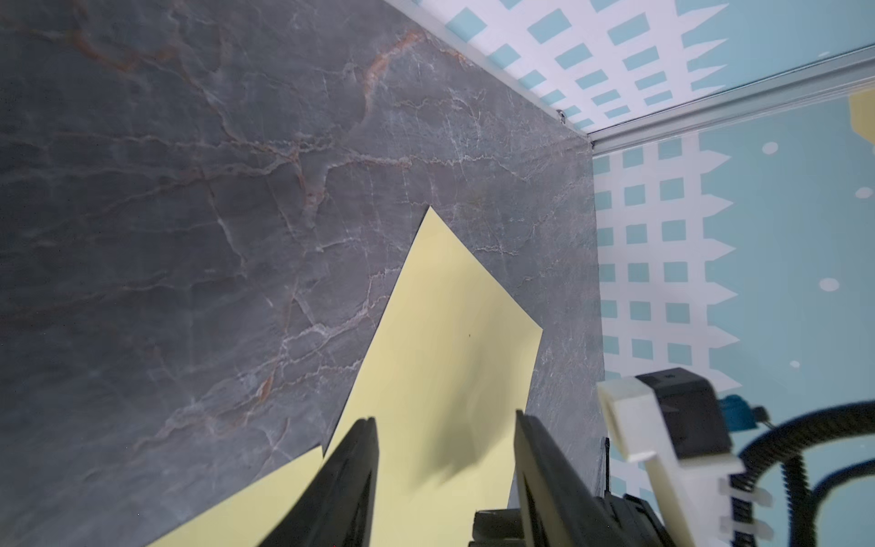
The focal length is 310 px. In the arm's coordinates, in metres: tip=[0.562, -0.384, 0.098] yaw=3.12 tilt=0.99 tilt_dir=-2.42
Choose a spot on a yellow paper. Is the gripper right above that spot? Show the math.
Yellow paper: at (445, 374)
Going straight down, the gripper lands at: (323, 394)
Error right in the image ≈ 0.087 m
Error up in the image ≈ -0.004 m
Image right, in the arm's axes = (cos(yaw), sin(yaw)) = (cos(3.12), sin(3.12)) = (-1.000, 0.022)
Image up, in the arm's axes = (-sin(yaw), cos(yaw)) = (-0.022, -1.000)
Move = error right * image right + error up * image up = 0.087 * (-1.000, 0.022) + (-0.004) * (-0.022, -1.000) = (-0.087, 0.006) m
New position = tip + move = (0.562, -0.384) + (-0.087, 0.006) = (0.475, -0.378) m
Length of the move = sqrt((-0.087)^2 + 0.006^2) = 0.087 m
Lined up (within 0.02 m)? 0.087 >= 0.02, so no
